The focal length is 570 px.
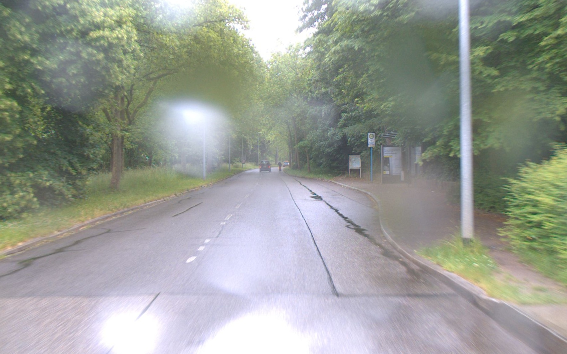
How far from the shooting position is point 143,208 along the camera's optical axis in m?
20.9

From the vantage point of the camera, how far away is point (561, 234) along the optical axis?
7.81 metres

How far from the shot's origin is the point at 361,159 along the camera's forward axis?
49.3 meters

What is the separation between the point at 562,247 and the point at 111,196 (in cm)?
1930

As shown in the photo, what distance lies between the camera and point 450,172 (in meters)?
25.4

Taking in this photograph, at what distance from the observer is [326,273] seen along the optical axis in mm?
8338

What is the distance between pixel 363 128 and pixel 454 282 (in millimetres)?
31238

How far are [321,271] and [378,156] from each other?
34661mm

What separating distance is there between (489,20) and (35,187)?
42.2 ft

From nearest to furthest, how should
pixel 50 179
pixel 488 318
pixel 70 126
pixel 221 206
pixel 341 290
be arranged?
pixel 488 318
pixel 341 290
pixel 50 179
pixel 70 126
pixel 221 206

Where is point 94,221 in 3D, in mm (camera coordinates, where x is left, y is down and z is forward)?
(5059, 1145, 15531)

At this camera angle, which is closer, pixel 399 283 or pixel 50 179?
pixel 399 283

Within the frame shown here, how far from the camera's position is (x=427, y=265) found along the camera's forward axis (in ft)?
27.7

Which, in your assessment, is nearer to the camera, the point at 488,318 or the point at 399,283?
the point at 488,318

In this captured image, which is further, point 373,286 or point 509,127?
point 509,127

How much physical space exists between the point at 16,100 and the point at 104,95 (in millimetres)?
2389

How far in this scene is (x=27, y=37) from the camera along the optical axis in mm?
15658

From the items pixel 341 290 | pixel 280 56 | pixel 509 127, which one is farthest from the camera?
pixel 280 56

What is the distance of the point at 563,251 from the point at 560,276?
0.32 meters

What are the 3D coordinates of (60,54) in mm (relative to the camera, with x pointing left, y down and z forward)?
(6364, -3340, 16430)

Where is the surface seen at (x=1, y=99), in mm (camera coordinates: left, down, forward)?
(7329, -1916, 15016)

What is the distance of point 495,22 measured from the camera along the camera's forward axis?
11377mm

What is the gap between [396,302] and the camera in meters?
6.57
